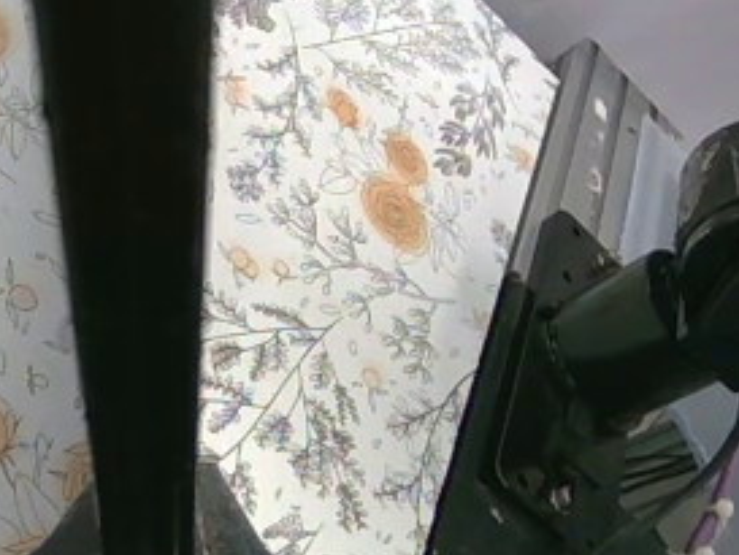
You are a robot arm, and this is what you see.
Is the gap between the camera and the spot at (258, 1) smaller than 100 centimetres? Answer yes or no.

Yes

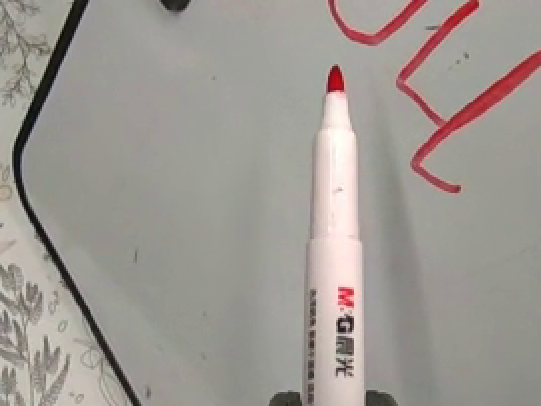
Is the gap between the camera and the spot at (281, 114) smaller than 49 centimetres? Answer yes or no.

Yes

